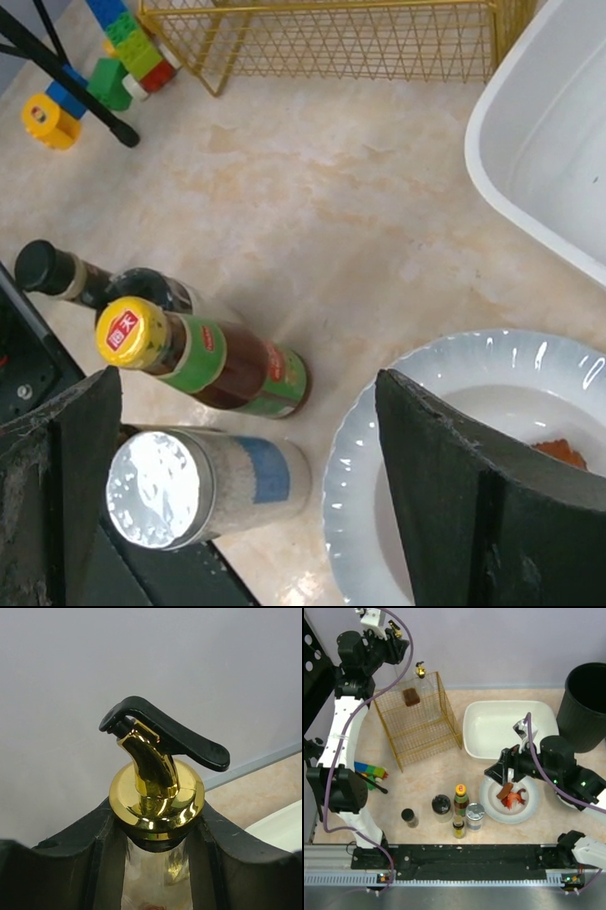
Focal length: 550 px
<question>Need the left-right offset of the yellow-capped bottle seen at (213, 360) wrt the fingertips. (in cm) No need to be exact.</question>
<answer>2 centimeters to the left</answer>
<question>Need the left-right offset of the plate seen at (484, 360) wrt the fingertips. (in cm) No need to be exact.</question>
<answer>14 centimeters to the right</answer>
<question>Would the gripper have to move left or right to meet the silver-lidded jar seen at (200, 475)?</question>
<answer>left</answer>
